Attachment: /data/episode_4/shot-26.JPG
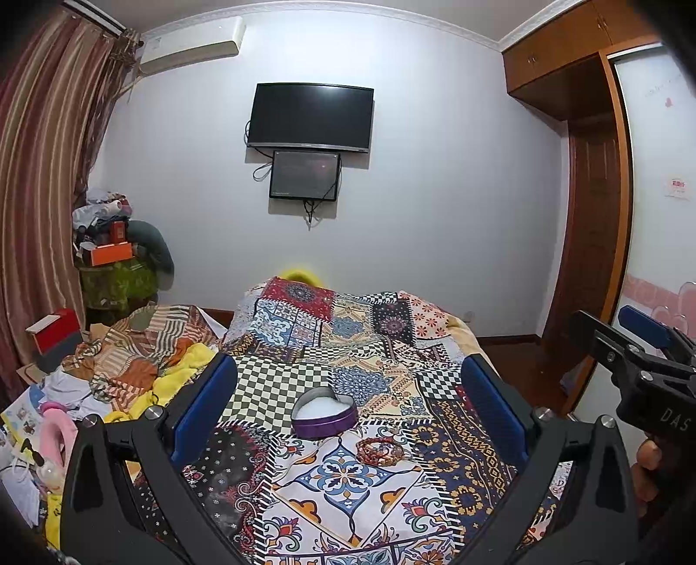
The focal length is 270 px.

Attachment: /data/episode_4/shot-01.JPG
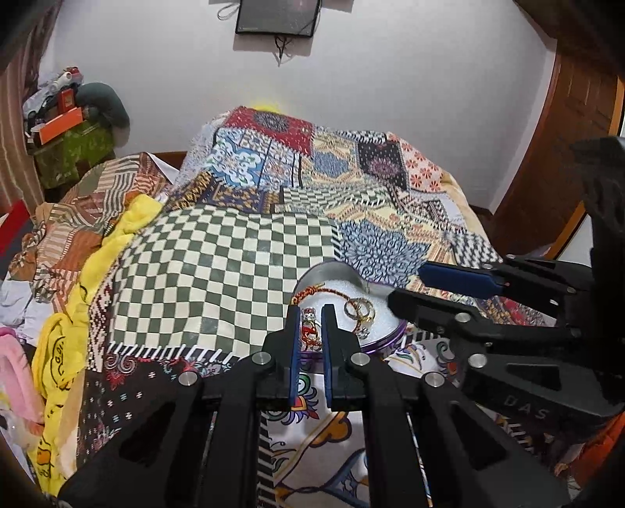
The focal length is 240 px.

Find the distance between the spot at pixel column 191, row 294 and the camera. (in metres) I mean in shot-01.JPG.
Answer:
0.19 m.
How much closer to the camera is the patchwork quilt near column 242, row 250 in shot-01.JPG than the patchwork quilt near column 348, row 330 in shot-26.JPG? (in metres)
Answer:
0.61 m.
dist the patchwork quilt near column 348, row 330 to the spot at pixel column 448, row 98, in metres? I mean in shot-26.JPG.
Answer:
1.67 m.
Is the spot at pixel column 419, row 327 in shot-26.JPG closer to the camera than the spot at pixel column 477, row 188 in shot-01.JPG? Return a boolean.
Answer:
True
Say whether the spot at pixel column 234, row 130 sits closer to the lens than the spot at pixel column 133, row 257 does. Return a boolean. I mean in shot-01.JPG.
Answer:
False
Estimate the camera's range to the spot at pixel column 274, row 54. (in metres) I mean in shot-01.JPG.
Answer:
0.95 m.
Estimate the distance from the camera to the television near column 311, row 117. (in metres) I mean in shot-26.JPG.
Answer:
1.36 m.
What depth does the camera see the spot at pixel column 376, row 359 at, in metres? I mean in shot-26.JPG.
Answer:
0.59 m.
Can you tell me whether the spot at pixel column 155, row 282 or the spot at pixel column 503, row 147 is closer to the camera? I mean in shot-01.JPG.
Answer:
The spot at pixel column 155, row 282.
